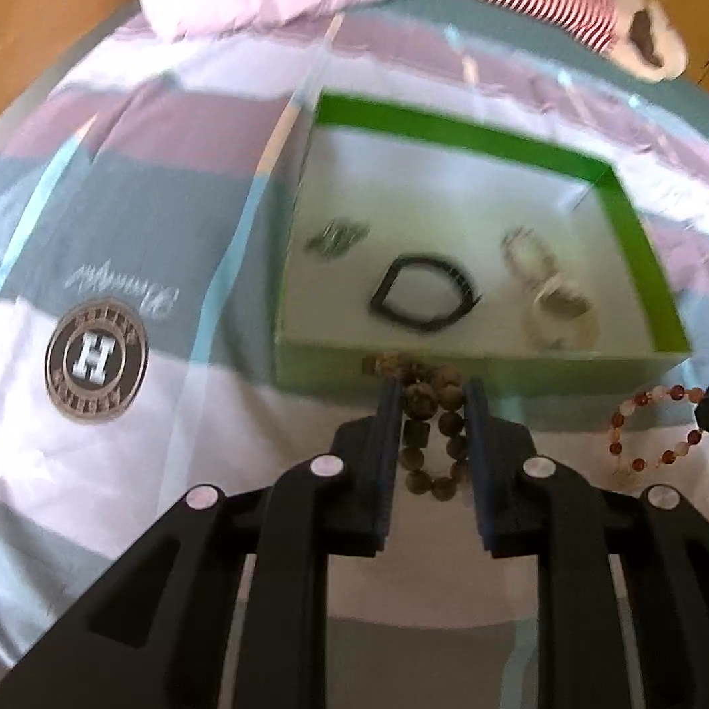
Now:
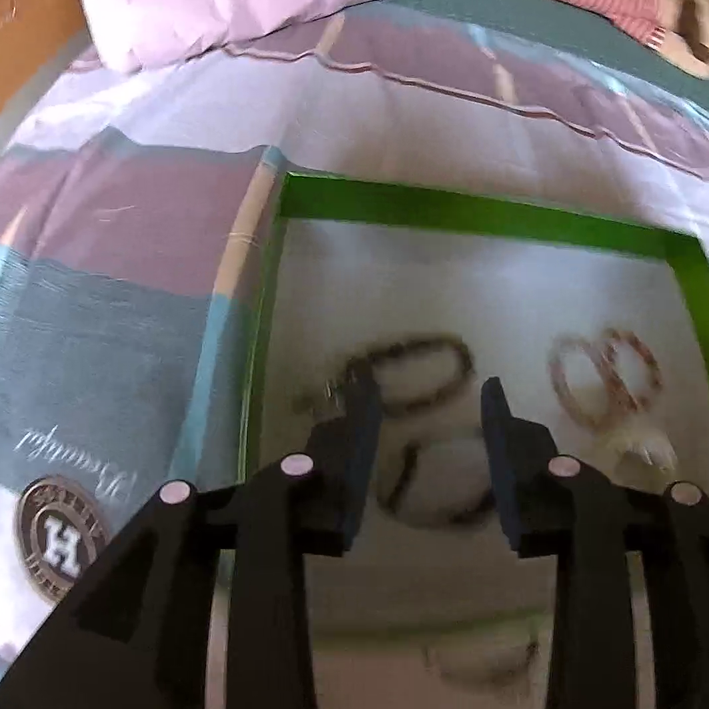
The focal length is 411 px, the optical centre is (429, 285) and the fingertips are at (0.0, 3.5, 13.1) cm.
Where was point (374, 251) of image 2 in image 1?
[376, 155]
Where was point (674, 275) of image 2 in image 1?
[597, 197]
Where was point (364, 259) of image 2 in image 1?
[368, 162]
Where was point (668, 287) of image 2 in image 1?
[593, 206]
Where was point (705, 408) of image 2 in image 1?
[626, 293]
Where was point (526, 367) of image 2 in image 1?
[483, 242]
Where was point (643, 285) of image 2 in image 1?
[575, 204]
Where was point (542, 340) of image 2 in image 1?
[497, 228]
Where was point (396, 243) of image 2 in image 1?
[393, 150]
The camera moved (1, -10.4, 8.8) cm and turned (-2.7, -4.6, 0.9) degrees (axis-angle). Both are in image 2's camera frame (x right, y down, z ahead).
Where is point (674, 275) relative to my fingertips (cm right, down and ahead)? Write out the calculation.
Match in image 1: (597, 197)
Lens distortion: too large to triangulate
Depth by eye ≈ 27.2 cm
Right of the camera ≈ 18.6 cm
Down from the camera ≈ -0.8 cm
Offset = (right, down, depth) − fingertips = (18.6, -0.8, 27.2) − (0.0, 3.5, 13.1) = (18.6, -4.3, 14.1) cm
Would closing now pinch that exact spot? no
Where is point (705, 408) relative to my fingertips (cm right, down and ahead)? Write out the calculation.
Match in image 1: (626, 293)
Lens distortion: too large to triangulate
Depth by eye ≈ 22.7 cm
Right of the camera ≈ 19.0 cm
Down from the camera ≈ 8.5 cm
Offset = (right, down, depth) − fingertips = (19.0, 8.5, 22.7) − (0.0, 3.5, 13.1) = (19.0, 5.0, 9.6) cm
Would closing now pinch that exact spot? no
